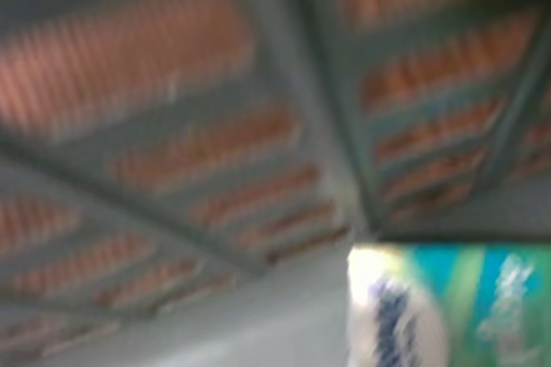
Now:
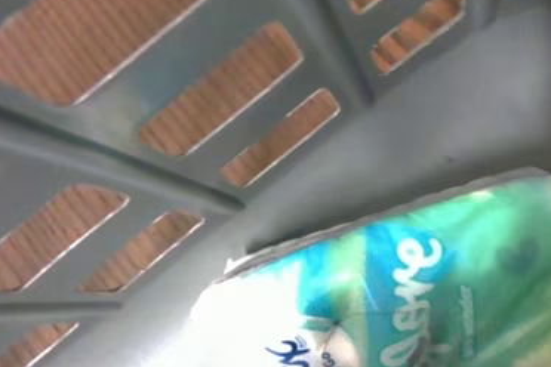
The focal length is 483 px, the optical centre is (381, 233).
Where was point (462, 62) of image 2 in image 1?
out of view
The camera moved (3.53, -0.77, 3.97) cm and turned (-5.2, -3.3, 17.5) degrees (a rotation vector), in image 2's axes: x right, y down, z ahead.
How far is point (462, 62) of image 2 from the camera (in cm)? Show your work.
Match in image 1: out of view, so can't triangulate
Depth ≈ 10.6 cm
